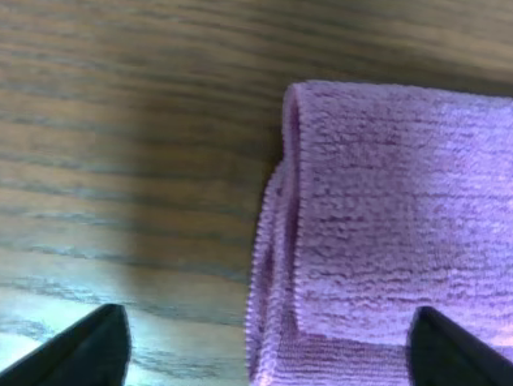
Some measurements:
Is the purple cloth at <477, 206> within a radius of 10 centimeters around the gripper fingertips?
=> yes
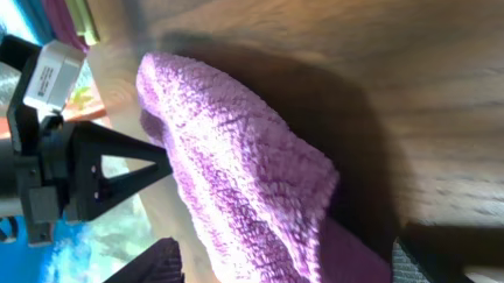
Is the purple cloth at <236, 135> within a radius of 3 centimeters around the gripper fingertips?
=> no
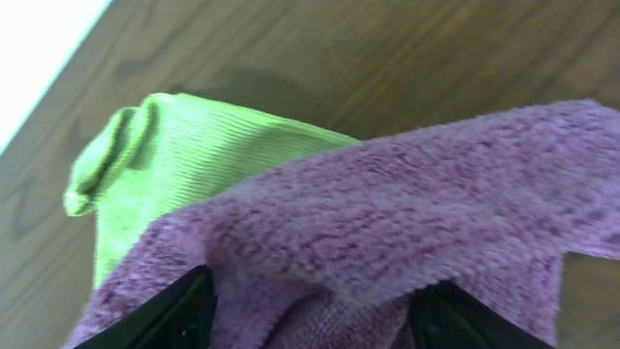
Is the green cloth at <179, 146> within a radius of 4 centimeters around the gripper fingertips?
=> no
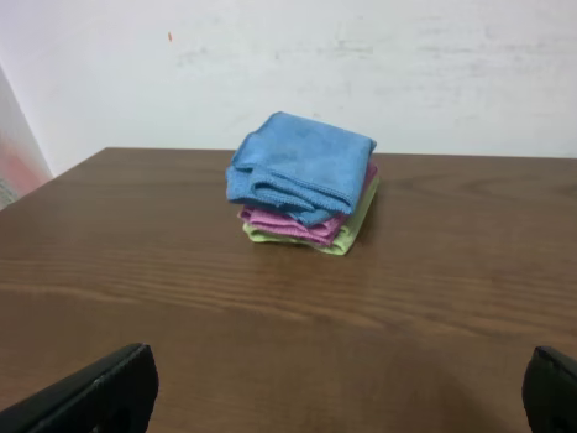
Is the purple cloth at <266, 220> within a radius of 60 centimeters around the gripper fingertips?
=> yes
